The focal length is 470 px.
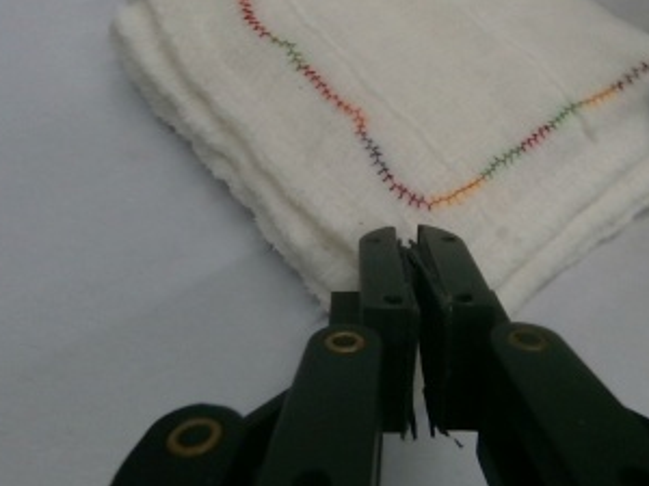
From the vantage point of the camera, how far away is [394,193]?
11.3 centimetres

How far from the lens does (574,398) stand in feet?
0.18

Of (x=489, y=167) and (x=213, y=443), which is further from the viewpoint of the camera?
(x=489, y=167)

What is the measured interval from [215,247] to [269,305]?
2.0 cm

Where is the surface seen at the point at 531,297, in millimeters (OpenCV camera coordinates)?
(52, 13, 113)

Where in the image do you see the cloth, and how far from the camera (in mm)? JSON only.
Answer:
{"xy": [461, 78], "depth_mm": 133}

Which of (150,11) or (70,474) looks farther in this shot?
(150,11)

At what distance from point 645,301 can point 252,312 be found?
0.371 ft

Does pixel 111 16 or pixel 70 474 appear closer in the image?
pixel 70 474

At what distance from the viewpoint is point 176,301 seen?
0.11 m

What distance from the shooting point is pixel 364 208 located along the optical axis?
0.11 meters

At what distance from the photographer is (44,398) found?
10.2cm

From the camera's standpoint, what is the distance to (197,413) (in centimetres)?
6.2

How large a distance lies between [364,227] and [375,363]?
0.05m

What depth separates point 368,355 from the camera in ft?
0.22

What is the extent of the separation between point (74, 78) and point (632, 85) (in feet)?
0.55

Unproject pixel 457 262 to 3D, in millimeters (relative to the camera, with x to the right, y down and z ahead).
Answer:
(24, 4, 84)

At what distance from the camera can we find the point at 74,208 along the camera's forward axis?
120 mm
